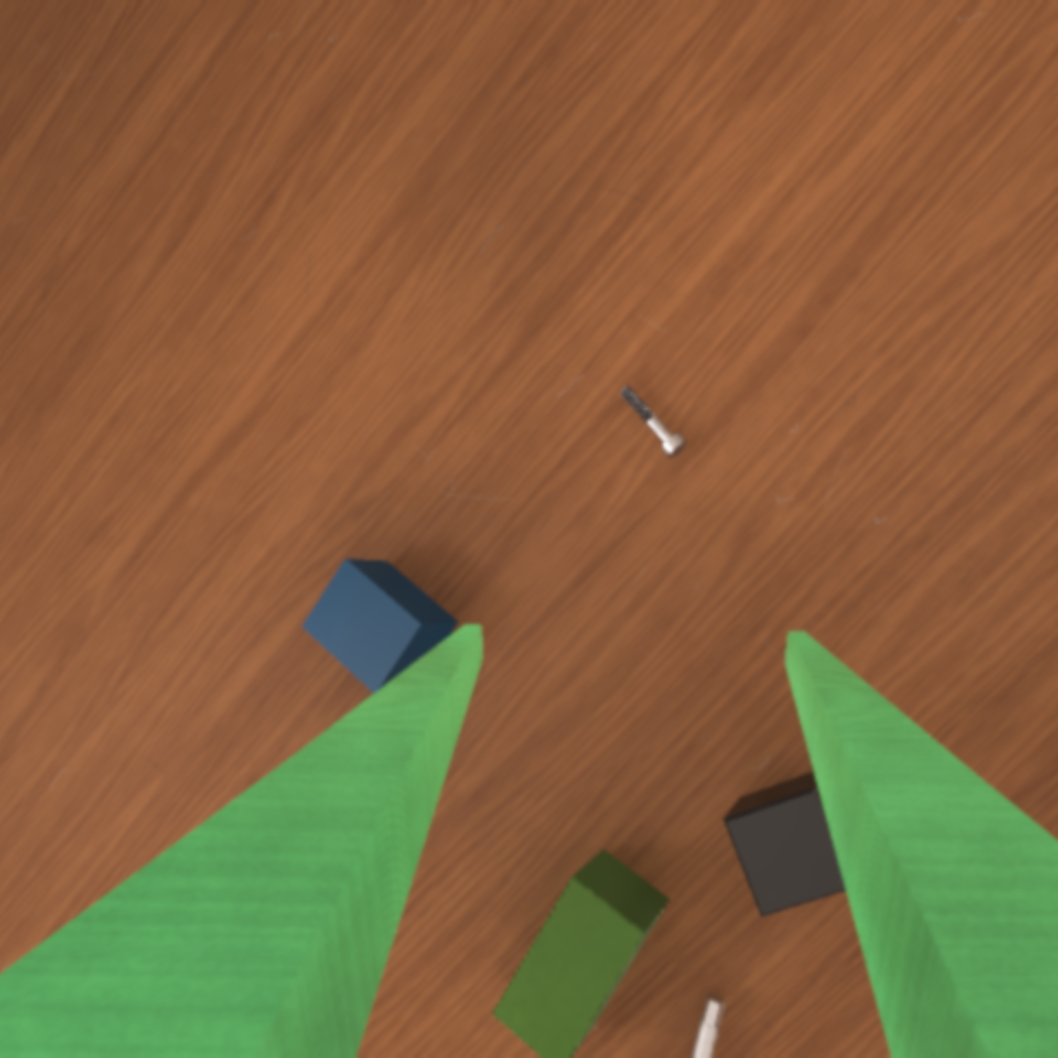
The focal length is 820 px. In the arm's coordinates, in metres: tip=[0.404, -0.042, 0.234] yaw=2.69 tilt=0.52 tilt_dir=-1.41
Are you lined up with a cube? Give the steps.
Cube: at (785, 845)
Where the gripper would land: (780, 614)
Offset right in the picture: about 0.009 m
Offset up in the picture: about -0.085 m
Picture right, in the arm's axes = (cos(yaw), sin(yaw)) = (cos(2.69), sin(2.69)) = (-0.900, 0.436)
Picture up, in the arm's axes = (-sin(yaw), cos(yaw)) = (-0.436, -0.900)
Move = offset right * picture right + offset up * picture up = 0.009 * (-0.900, 0.436) + (-0.085) * (-0.436, -0.900) = (0.029, 0.080) m
New position = tip + move = (0.404, -0.042) + (0.029, 0.080) = (0.433, 0.038) m
Length of the move = sqrt(0.029^2 + 0.080^2) = 0.085 m
Lined up (within 0.02 m)? 0.085 >= 0.02, so no
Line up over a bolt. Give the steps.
Bolt: at (651, 419)
Where the gripper would land: (780, 614)
Offset right in the picture: about -0.058 m
Offset up in the picture: about 0.087 m
Picture right, in the arm's axes = (cos(yaw), sin(yaw)) = (cos(2.69), sin(2.69)) = (-0.900, 0.436)
Picture up, in the arm's axes = (-sin(yaw), cos(yaw)) = (-0.436, -0.900)
Move = offset right * picture right + offset up * picture up = -0.058 * (-0.900, 0.436) + 0.087 * (-0.436, -0.900) = (0.014, -0.104) m
New position = tip + move = (0.404, -0.042) + (0.014, -0.104) = (0.418, -0.146) m
Length of the move = sqrt(0.014^2 + (-0.104)^2) = 0.105 m
Lined up before moving (within 0.02 m)? 0.105 >= 0.02, so no
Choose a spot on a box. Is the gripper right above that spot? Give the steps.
Box: at (580, 957)
Where the gripper would land: (780, 614)
Offset right in the picture: about -0.074 m
Offset up in the picture: about -0.139 m
Picture right, in the arm's axes = (cos(yaw), sin(yaw)) = (cos(2.69), sin(2.69)) = (-0.900, 0.436)
Picture up, in the arm's axes = (-sin(yaw), cos(yaw)) = (-0.436, -0.900)
Move = offset right * picture right + offset up * picture up = -0.074 * (-0.900, 0.436) + (-0.139) * (-0.436, -0.900) = (0.127, 0.093) m
New position = tip + move = (0.404, -0.042) + (0.127, 0.093) = (0.531, 0.051) m
Length of the move = sqrt(0.127^2 + 0.093^2) = 0.157 m
Lined up (within 0.02 m)? 0.157 >= 0.02, so no
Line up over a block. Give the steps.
Block: at (378, 620)
Where the gripper would land: (780, 614)
Offset right in the picture: about -0.180 m
Offset up in the picture: about -0.006 m
Picture right, in the arm's axes = (cos(yaw), sin(yaw)) = (cos(2.69), sin(2.69)) = (-0.900, 0.436)
Picture up, in the arm's axes = (-sin(yaw), cos(yaw)) = (-0.436, -0.900)
Move = offset right * picture right + offset up * picture up = -0.180 * (-0.900, 0.436) + (-0.006) * (-0.436, -0.900) = (0.165, -0.073) m
New position = tip + move = (0.404, -0.042) + (0.165, -0.073) = (0.569, -0.115) m
Length of the move = sqrt(0.165^2 + (-0.073)^2) = 0.180 m
Lined up before moving (within 0.02 m)? 0.180 >= 0.02, so no
